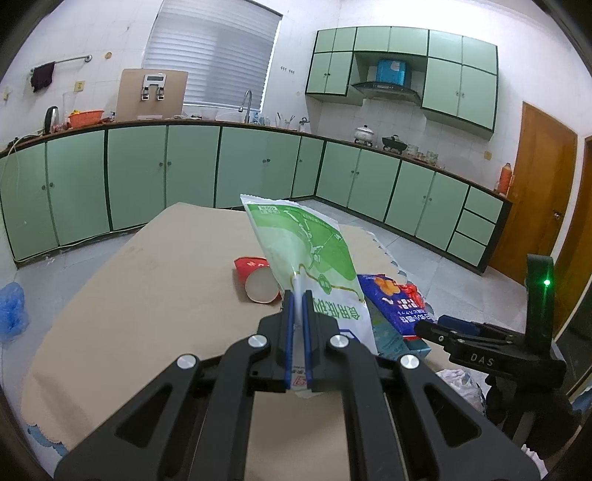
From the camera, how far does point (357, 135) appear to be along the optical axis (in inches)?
93.36

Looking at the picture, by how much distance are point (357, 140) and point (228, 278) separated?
2.552 meters

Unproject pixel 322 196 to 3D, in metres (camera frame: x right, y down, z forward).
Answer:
(0.293, -0.553, 2.684)

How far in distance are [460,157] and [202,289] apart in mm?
2747

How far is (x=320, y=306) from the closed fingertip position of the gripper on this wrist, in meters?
0.017

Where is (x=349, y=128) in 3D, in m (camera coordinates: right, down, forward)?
(0.692, -1.538, 2.739)

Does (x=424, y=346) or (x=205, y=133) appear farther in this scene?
(x=205, y=133)

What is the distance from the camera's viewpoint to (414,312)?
0.798 feet

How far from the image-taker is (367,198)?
2.300 meters

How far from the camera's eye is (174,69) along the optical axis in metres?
1.319

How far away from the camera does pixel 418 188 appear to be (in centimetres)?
191.5

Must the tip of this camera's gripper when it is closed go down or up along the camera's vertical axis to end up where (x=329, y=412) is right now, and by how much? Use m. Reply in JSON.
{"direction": "down", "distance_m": 0.126}

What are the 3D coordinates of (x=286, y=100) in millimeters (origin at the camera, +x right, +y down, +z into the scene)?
(-141, -1749, 2405)

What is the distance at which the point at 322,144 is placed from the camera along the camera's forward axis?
2445mm

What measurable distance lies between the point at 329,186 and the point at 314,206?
34.6 cm

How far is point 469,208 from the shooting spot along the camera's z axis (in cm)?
161.1

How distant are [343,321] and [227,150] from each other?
175.7cm

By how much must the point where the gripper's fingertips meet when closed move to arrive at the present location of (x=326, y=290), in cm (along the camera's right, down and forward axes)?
(2.0, -0.2, 2.4)

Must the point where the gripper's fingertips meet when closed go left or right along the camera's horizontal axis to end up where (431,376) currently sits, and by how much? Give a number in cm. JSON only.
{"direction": "right", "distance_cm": 4.5}

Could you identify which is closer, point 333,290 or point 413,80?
point 333,290

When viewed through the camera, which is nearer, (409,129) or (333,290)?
(333,290)

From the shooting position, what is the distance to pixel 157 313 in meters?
0.237

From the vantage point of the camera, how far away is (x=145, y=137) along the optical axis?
1089 millimetres

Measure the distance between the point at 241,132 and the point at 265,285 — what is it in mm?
1681

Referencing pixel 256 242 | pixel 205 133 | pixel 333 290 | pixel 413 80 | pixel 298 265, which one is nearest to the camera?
pixel 298 265

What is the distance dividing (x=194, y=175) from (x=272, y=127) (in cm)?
82.2

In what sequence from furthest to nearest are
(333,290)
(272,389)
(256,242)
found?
1. (256,242)
2. (333,290)
3. (272,389)
